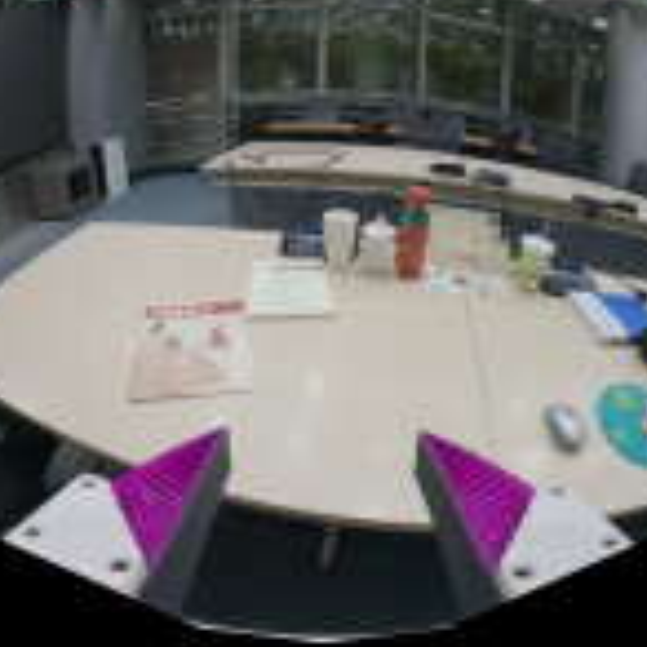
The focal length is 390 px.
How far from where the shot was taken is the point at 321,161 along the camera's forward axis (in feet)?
6.876

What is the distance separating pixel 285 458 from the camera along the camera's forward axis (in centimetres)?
51.2

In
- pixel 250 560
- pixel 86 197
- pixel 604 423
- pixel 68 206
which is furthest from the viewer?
pixel 86 197

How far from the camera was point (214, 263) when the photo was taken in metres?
0.995

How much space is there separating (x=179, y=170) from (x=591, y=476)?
18.540 feet

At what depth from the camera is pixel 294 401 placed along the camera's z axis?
23.74 inches

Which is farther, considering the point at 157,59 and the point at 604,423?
the point at 157,59

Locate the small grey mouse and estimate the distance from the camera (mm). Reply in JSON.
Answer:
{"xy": [569, 427], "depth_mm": 499}

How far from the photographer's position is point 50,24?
8.030 ft

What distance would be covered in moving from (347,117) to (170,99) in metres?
2.593

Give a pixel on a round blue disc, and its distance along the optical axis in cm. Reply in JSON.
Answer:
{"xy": [640, 423], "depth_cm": 51.3}

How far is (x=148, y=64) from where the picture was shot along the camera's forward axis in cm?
424.1

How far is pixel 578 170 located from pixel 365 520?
386.9 centimetres

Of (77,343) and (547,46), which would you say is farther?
(547,46)

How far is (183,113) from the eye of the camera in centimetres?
471.4

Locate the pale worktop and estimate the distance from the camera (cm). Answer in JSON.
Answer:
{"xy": [361, 396], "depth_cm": 61.4}

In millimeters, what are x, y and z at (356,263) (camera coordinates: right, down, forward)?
(87, -156, 1004)

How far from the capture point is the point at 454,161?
2.247 metres

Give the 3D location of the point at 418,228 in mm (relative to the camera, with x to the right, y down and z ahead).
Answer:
(225, -221, 874)

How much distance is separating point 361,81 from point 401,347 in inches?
200.66
